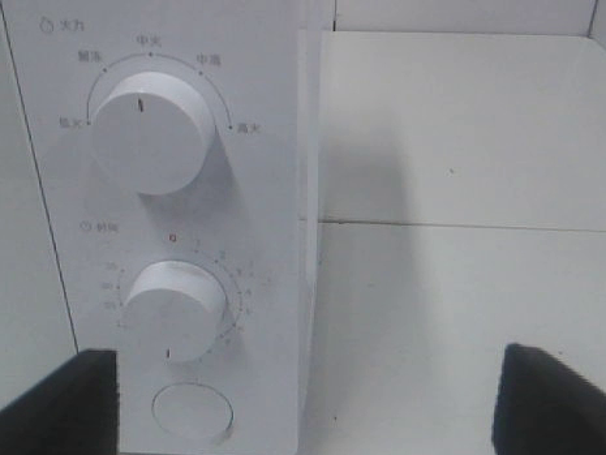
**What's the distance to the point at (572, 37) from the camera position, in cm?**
103.1

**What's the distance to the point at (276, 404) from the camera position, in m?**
0.286

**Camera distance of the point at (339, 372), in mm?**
379

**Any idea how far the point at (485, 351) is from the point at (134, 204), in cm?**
24.9

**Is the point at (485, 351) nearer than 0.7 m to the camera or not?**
Yes

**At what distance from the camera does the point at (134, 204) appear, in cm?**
23.8

